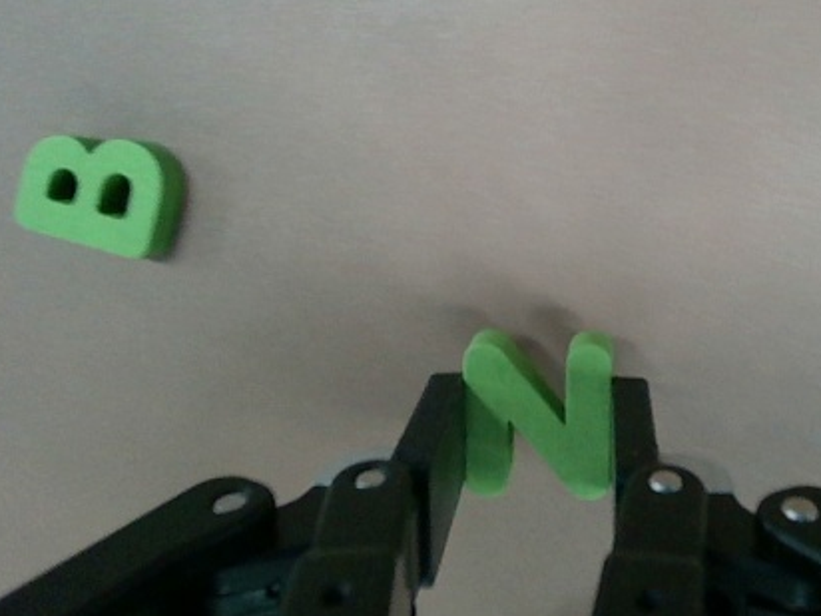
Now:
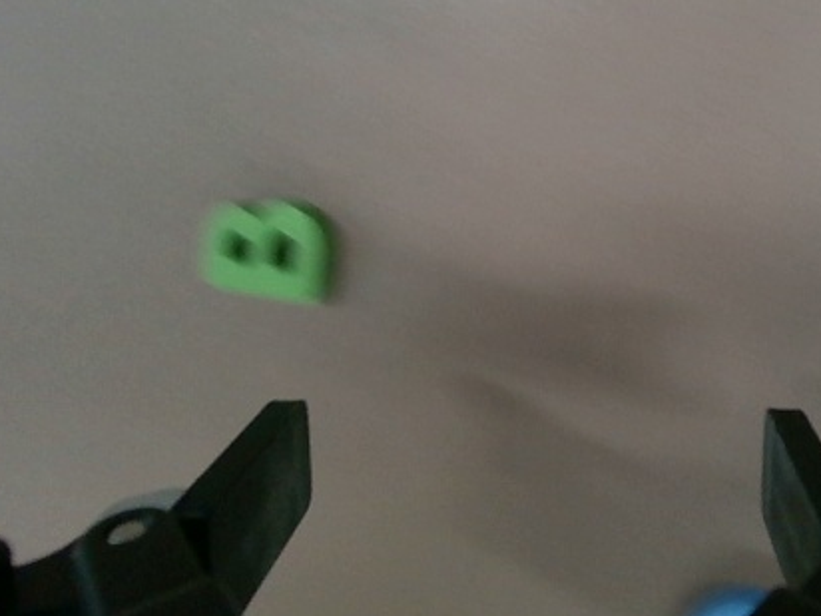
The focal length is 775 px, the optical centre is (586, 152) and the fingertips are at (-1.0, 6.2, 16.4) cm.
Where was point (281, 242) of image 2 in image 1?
[115, 184]
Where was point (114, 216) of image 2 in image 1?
out of view
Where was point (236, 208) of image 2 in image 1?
[74, 142]
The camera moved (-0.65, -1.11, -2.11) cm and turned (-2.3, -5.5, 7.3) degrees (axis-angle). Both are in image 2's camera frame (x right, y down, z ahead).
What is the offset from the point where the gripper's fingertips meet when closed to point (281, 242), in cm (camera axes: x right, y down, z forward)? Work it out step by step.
Same point in image 1: (115, 184)
Lens distortion: small
Corrected for the turn = (115, 184) rotated by (2.3, 5.5, -7.3) degrees = (218, 204)
Disparity in x = 218 - 281 = -63 px
Pixels from centre = 218 - 586 = -368 px
Depth = (focal length * move right - pixels from centre * move ahead) / disparity = (775 * (-0.65) - (-368) * (-2.11)) / (-63) = (-503.75 - 776.48) / (-63) = -1280.23 / (-63) = 20.3 cm
Right of the camera = (x - centre x) * depth / focal length = (281 - 586) * 20.3 / 775 = -8.0 cm
Down from the camera = (y - centre y) * depth / focal length = (242 - 152) * 20.3 / 775 = 2.4 cm
Offset = (right, down, depth) - fingertips = (-8.0, 2.4, 20.3) - (-1.0, 6.2, 16.4) = (-7.0, -3.8, 3.9) cm
Would closing now pinch that exact spot? no
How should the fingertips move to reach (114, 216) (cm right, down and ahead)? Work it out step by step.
Same point in image 1: out of view, so can't triangulate
Depth by eye: about 20.9 cm
Right of the camera: about -12.9 cm
Down from the camera: about 1.7 cm
Offset = (right, down, depth) - fingertips = (-12.9, 1.7, 20.9) - (-1.0, 6.2, 16.4) = (-11.9, -4.5, 4.5) cm
Would closing now pinch that exact spot? no
